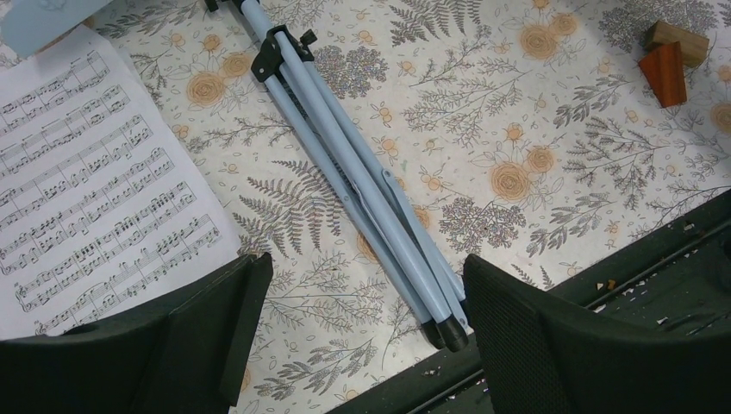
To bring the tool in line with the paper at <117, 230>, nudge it left.
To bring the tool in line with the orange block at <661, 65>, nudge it right.
